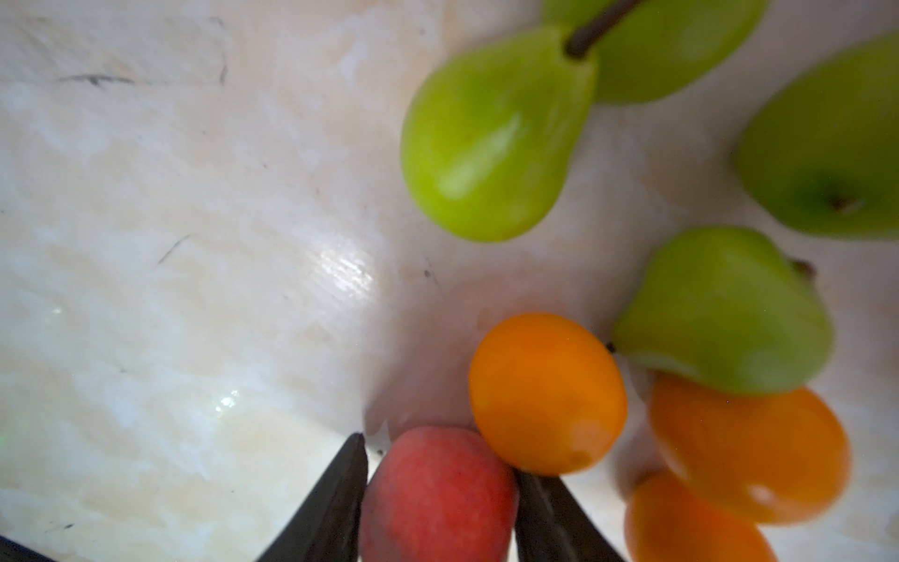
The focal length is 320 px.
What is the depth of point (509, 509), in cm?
7.6
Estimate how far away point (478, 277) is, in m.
0.081
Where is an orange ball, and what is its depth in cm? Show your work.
Location: (544, 377)
Opposite edges: (472, 410), (620, 376)
Apparent size = √((620 − 472)² + (410 − 376)²) = 152 px
Real size ≈ 3.1 cm
Depth = focal length × real size / apparent size = 320 × 3.1 / 152 = 6.5 cm
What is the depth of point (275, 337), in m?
0.090
